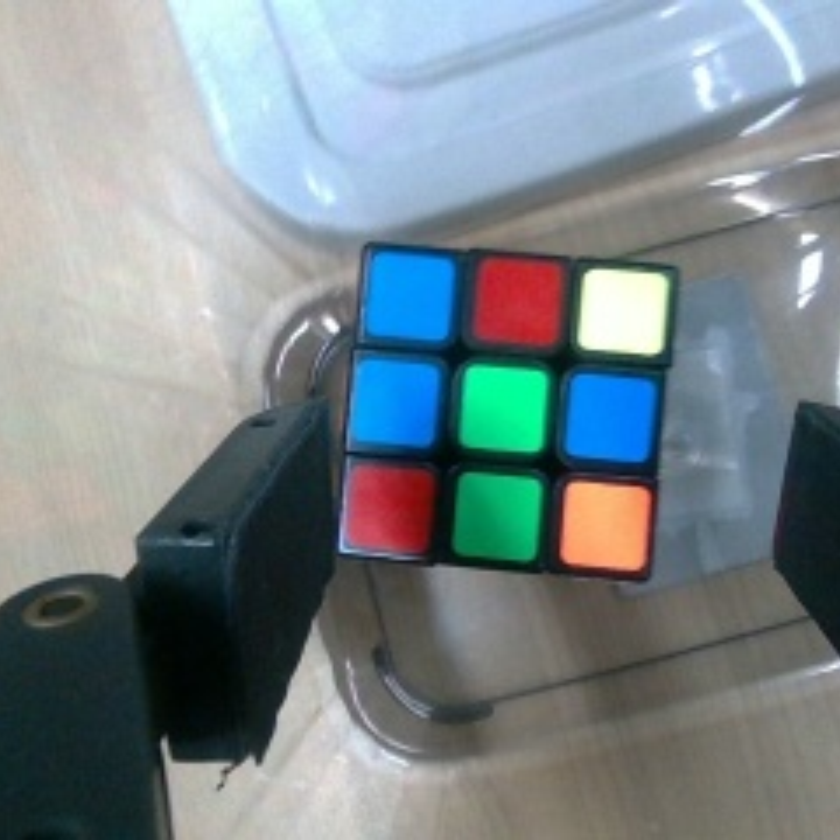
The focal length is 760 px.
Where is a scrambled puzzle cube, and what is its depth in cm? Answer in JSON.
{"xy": [505, 411], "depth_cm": 13.3}
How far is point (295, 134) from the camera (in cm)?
19.9
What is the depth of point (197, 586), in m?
0.070
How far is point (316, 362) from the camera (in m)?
0.196
